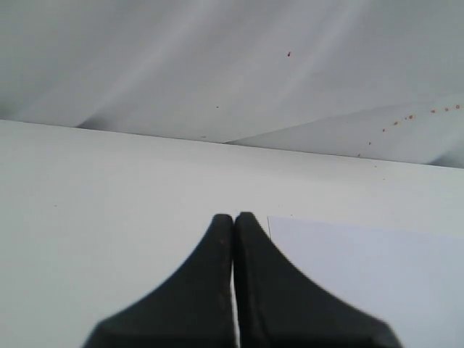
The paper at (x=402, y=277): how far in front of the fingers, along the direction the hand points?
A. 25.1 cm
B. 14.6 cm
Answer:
A
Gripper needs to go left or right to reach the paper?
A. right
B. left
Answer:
A
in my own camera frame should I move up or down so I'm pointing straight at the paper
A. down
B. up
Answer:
A
